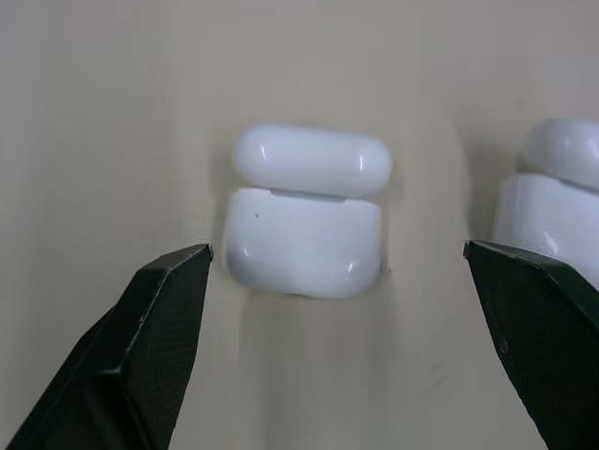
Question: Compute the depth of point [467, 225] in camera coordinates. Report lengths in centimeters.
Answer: I'd estimate 14.9cm.

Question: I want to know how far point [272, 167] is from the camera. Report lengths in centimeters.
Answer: Depth: 11.9cm.

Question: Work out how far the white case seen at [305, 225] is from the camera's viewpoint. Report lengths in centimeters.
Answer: Around 11.9cm.

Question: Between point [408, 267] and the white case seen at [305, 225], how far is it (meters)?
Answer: Around 0.046m.

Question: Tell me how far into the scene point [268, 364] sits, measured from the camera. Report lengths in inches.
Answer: 4.9in, roughly.

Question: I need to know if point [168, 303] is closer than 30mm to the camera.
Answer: Nope

